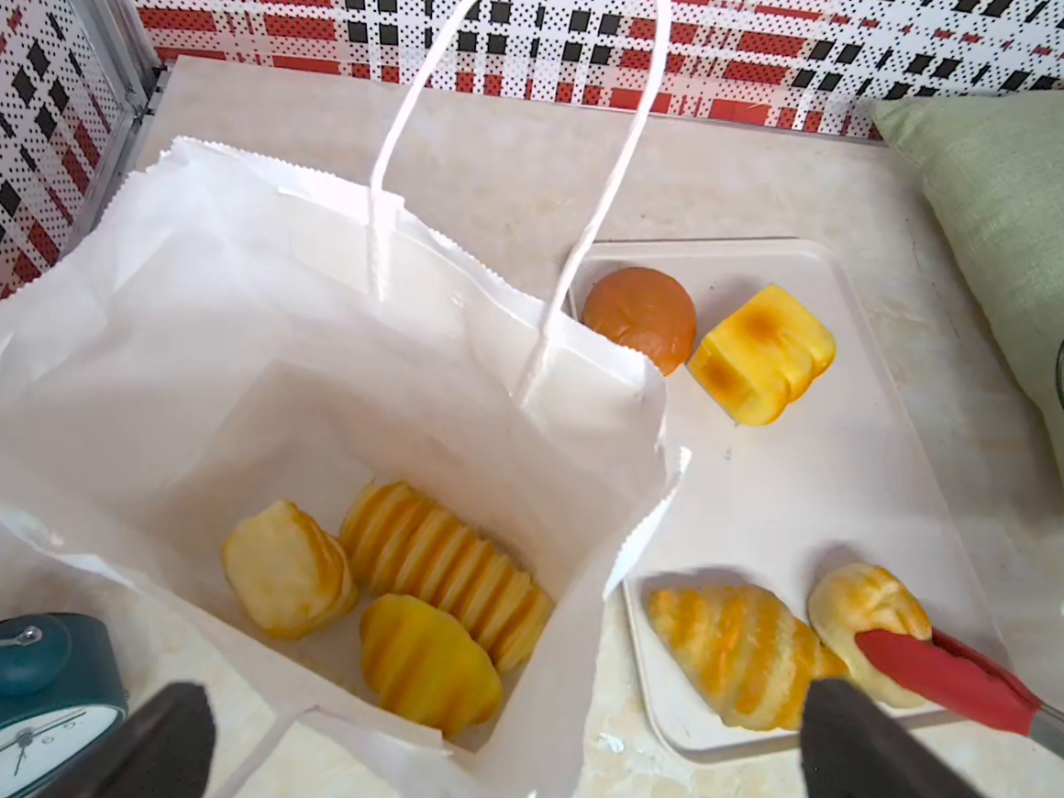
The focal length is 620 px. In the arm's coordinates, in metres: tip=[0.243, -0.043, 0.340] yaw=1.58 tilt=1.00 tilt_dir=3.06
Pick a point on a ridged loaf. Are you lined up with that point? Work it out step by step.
Ridged loaf: pixel (439, 559)
Where the gripper would land, going straight down: (432, 737)
Error right in the image ≈ 0.000 m
Error up in the image ≈ 0.091 m
Image right, in the arm's axes = (cos(yaw), sin(yaw)) = (cos(1.58), sin(1.58)) = (-0.009, 1.000)
Image up, in the arm's axes = (-sin(yaw), cos(yaw)) = (-1.000, -0.009)
Move = error right × image right + error up × image up = 0.000 × (-0.009, 1.000) + 0.091 × (-1.000, -0.009) = (-0.091, -0.001) m
New position = tip + move = (0.243, -0.043) + (-0.091, -0.001) = (0.152, -0.044) m
Distance to move = √((-0.091)² + (-0.001)²) = 0.091 m
Lined up (within 0.02 m)? 0.091 ≥ 0.02, so no
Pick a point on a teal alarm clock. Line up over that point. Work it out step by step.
Teal alarm clock: pixel (10, 714)
Where the gripper would land, going straight down: (432, 737)
Error right in the image ≈ -0.203 m
Error up in the image ≈ 0.009 m
Image right, in the arm's axes = (cos(yaw), sin(yaw)) = (cos(1.58), sin(1.58)) = (-0.009, 1.000)
Image up, in the arm's axes = (-sin(yaw), cos(yaw)) = (-1.000, -0.009)
Move = error right × image right + error up × image up = -0.203 × (-0.009, 1.000) + 0.009 × (-1.000, -0.009) = (-0.007, -0.203) m
New position = tip + move = (0.243, -0.043) + (-0.007, -0.203) = (0.236, -0.246) m
Distance to move = √((-0.007)² + (-0.203)²) = 0.203 m
Lined up to begin with (within 0.02 m)? 0.203 ≥ 0.02, so no
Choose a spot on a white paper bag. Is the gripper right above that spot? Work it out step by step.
White paper bag: pixel (278, 351)
Where the gripper would land, going straight down: (432, 737)
Error right in the image ≈ -0.096 m
Error up in the image ≈ 0.172 m
Image right, in the arm's axes = (cos(yaw), sin(yaw)) = (cos(1.58), sin(1.58)) = (-0.009, 1.000)
Image up, in the arm's axes = (-sin(yaw), cos(yaw)) = (-1.000, -0.009)
Move = error right × image right + error up × image up = -0.096 × (-0.009, 1.000) + 0.172 × (-1.000, -0.009) = (-0.171, -0.098) m
New position = tip + move = (0.243, -0.043) + (-0.171, -0.098) = (0.072, -0.141) m
Distance to move = √((-0.171)² + (-0.098)²) = 0.197 m
Lined up (within 0.02 m)? 0.197 ≥ 0.02, so no
